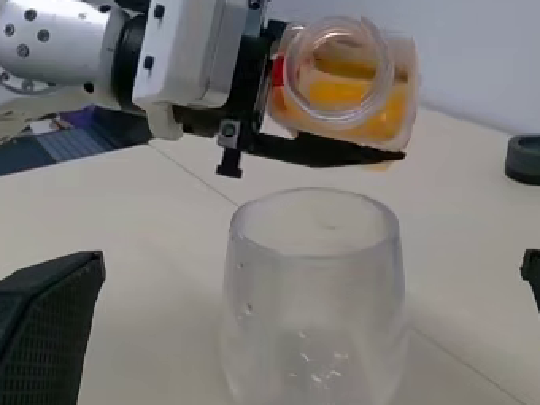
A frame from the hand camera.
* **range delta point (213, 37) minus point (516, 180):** -35.7 cm
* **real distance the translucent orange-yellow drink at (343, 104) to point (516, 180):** 39.9 cm
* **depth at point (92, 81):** 28.0 cm
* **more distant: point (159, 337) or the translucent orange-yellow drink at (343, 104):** point (159, 337)
